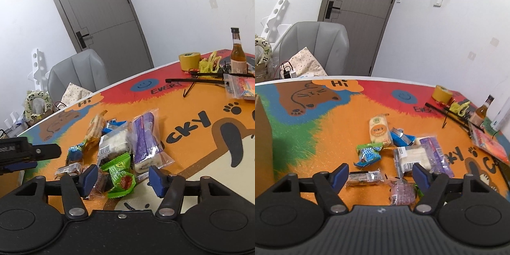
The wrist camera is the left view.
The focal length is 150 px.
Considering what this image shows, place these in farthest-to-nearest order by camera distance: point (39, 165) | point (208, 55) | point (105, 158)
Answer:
1. point (208, 55)
2. point (39, 165)
3. point (105, 158)

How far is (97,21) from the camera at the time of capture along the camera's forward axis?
1563mm

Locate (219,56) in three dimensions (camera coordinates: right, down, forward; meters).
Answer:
(0.279, -0.214, 0.368)

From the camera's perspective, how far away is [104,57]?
183.8 cm

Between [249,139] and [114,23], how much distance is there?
200.3 centimetres

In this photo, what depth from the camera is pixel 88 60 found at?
3.348 feet

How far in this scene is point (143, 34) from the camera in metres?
1.786

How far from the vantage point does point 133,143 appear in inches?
9.44

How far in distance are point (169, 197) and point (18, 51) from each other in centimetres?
224.8

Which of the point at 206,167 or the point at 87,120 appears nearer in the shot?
the point at 206,167

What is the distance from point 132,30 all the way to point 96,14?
52.6 centimetres

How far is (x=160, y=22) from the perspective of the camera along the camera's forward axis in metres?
1.206

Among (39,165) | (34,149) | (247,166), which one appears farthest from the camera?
(39,165)

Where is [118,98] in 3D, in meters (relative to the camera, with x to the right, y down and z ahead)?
(-0.026, -0.089, 0.467)

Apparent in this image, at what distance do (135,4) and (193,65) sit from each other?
1665 mm

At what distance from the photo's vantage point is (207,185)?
0.079m

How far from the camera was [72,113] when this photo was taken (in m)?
0.504

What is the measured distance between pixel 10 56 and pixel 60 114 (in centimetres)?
181.1

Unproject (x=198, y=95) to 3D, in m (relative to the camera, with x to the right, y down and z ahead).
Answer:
(0.170, -0.076, 0.338)

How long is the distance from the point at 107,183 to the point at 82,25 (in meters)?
1.970

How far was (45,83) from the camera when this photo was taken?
1.729 m

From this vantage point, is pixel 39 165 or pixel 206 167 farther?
pixel 39 165

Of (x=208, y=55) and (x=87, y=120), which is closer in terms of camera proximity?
(x=87, y=120)
